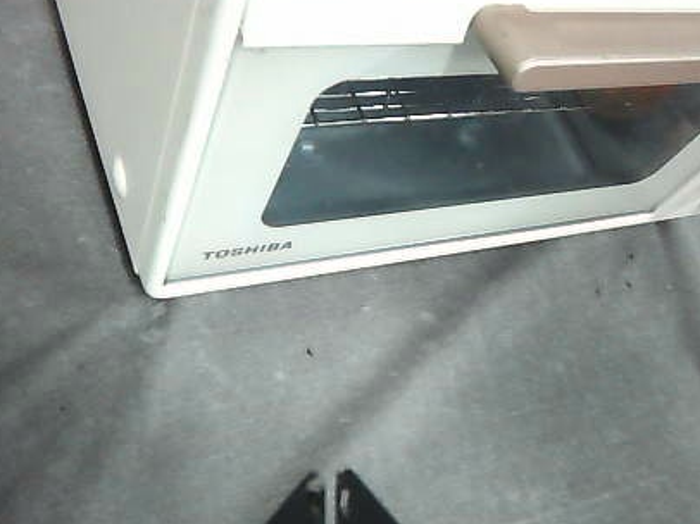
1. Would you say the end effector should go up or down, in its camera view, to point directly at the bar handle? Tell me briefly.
Needs to go up.
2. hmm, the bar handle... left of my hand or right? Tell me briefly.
Right!
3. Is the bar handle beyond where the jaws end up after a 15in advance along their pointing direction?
Nope.
